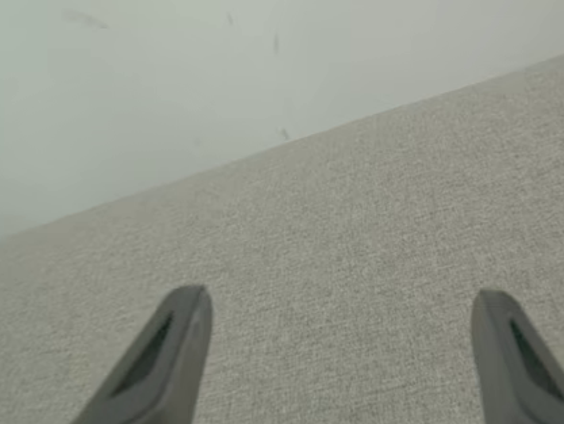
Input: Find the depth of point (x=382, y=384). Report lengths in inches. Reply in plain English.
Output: Approximately 8.6 inches.
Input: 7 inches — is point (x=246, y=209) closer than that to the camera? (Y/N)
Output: N
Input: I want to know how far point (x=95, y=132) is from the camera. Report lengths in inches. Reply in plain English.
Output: About 28.9 inches.
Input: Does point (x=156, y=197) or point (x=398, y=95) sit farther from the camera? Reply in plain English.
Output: Point (x=398, y=95) sits farther back.
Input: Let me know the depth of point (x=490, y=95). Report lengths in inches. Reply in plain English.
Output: Roughly 15.1 inches.
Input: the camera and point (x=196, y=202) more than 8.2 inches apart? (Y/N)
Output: Y
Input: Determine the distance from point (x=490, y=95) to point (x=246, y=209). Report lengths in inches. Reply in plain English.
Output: About 6.3 inches.
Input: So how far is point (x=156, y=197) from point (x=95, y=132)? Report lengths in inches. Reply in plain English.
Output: roughly 13.2 inches
